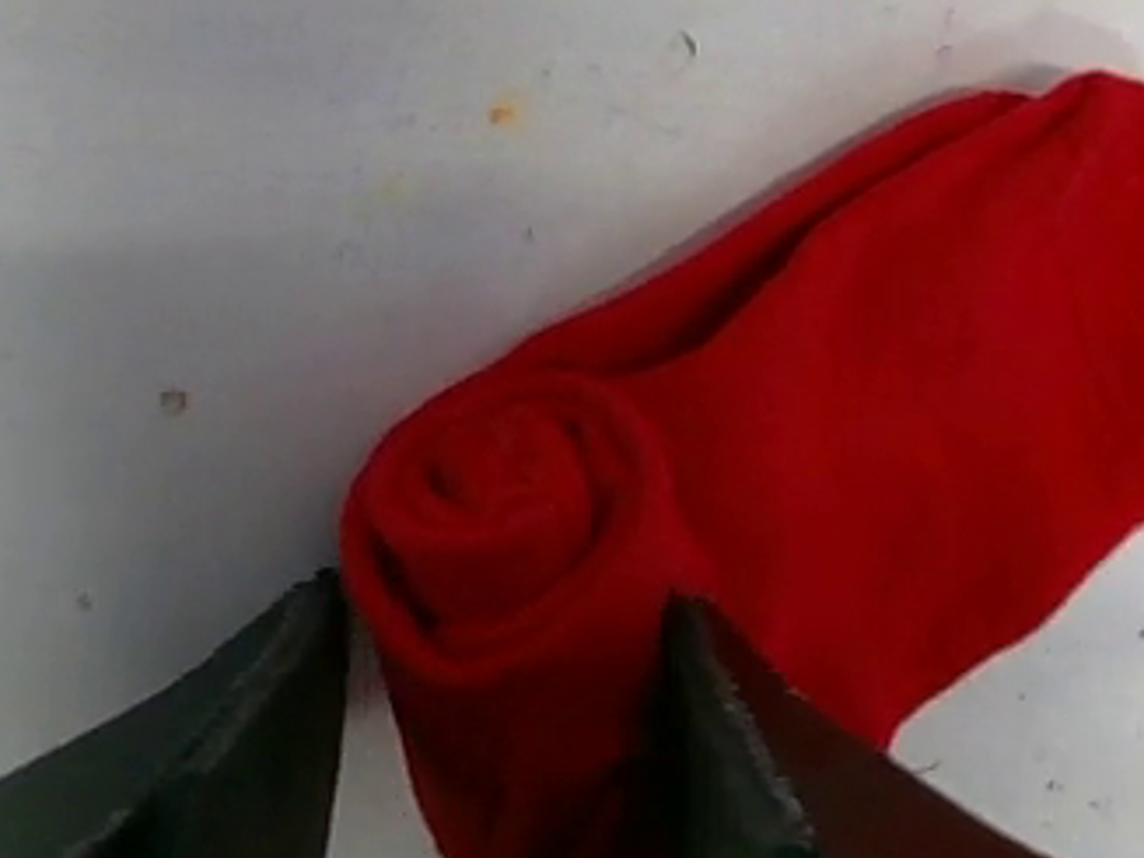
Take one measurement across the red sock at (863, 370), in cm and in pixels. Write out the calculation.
True size ≈ 12.2 cm
Edges: (440, 846), (1122, 80)
Size in the image = sqrt((1122 - 440)^2 + (846 - 80)^2) = 1026 px
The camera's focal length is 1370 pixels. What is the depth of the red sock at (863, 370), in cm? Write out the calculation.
Depth = focal length * true size / size in the image = 1370 * 12.2 / 1026 = 16.3 cm
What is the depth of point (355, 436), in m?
0.145
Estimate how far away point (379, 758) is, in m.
0.166
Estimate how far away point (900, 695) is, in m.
0.184
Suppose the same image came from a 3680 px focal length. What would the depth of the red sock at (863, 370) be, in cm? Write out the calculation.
Depth = focal length * true size / size in the image = 3680 * 12.2 / 1026 = 43.8 cm
